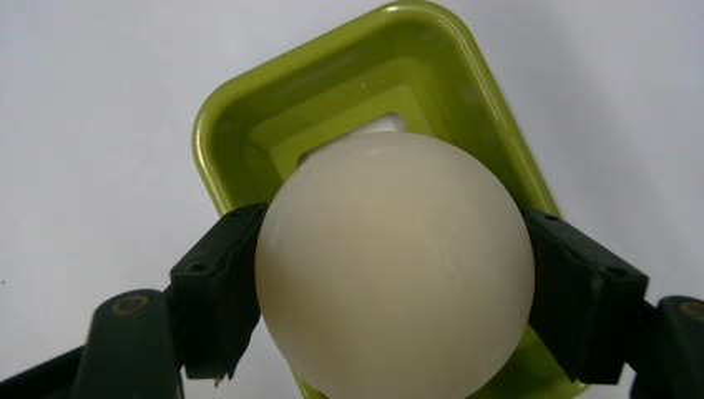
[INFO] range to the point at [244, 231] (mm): 81
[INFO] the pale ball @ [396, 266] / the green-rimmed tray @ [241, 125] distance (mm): 76
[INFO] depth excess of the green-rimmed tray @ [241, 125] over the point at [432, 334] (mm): 47
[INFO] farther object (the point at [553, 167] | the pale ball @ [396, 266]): point at [553, 167]
